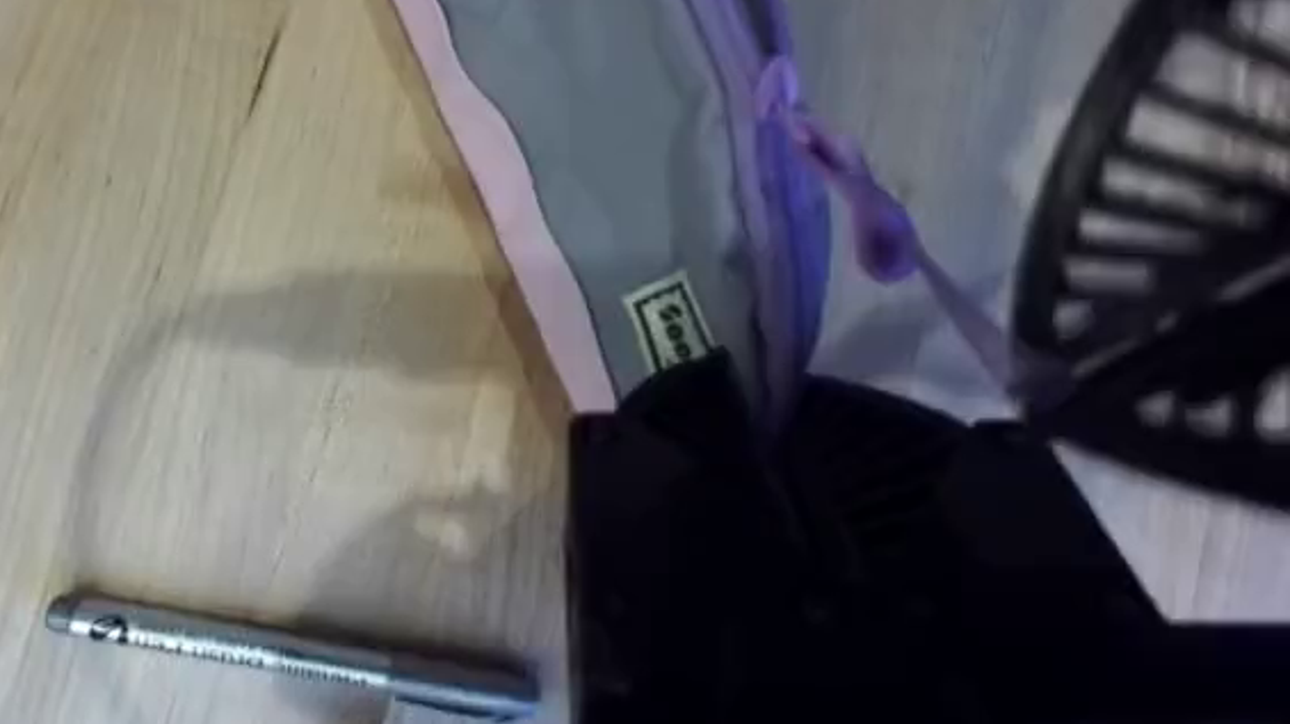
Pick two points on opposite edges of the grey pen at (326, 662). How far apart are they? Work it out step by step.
Actual span: about 14.2 cm
Edge pixels: (46, 612), (538, 701)
Span in pixels = sqrt((538 - 46)^2 + (701 - 612)^2) = 500 px
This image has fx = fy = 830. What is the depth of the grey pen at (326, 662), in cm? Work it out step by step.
Distance = focal length * actual span / span in pixels = 830 * 14.2 / 500 = 23.6 cm
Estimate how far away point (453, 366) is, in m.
0.260
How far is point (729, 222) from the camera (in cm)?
18.0
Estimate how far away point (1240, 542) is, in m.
0.280
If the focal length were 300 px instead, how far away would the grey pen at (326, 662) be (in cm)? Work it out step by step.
Distance = focal length * actual span / span in pixels = 300 * 14.2 / 500 = 8.5 cm
